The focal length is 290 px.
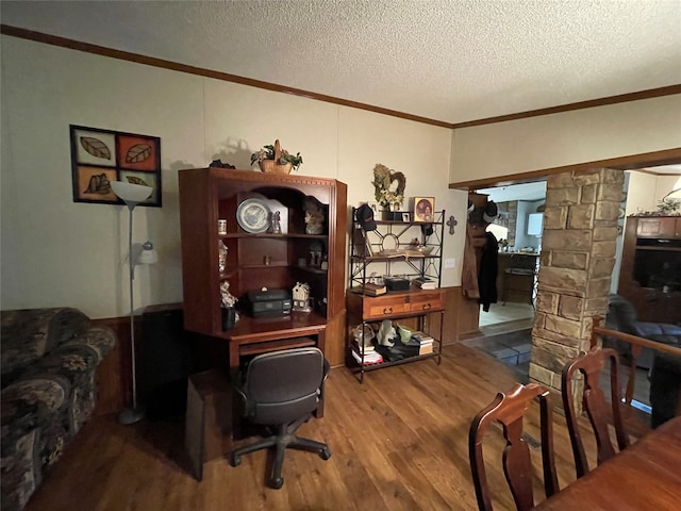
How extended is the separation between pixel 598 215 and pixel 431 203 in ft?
4.53

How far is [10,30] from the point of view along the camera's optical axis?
181 centimetres

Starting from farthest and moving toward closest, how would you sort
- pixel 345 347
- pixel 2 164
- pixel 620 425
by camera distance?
pixel 345 347
pixel 2 164
pixel 620 425

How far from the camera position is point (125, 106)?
6.90ft

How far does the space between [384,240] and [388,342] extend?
1080mm

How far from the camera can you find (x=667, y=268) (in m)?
3.82

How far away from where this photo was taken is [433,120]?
322 centimetres

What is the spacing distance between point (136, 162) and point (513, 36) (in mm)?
2669

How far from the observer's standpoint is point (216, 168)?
183 cm

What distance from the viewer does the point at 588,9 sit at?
56.7 inches

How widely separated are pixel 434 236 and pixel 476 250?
0.84 meters

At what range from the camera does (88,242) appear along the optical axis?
2.09 metres

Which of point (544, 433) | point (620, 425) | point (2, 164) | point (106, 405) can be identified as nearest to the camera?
point (544, 433)

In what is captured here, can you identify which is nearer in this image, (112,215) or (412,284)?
(112,215)

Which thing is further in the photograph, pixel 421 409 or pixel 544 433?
pixel 421 409

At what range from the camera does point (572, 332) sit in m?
2.36

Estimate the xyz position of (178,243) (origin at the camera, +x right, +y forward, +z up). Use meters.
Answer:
(-1.32, 2.33, 0.10)

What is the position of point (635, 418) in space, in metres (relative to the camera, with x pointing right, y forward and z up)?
(2.23, 2.17, -1.24)

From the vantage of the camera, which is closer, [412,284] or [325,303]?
[325,303]

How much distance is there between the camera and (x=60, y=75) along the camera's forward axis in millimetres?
1935

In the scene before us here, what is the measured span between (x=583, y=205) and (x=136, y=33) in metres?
3.43

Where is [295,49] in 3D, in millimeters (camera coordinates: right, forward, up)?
(-308, 1949, 1401)

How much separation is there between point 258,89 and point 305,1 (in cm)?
108
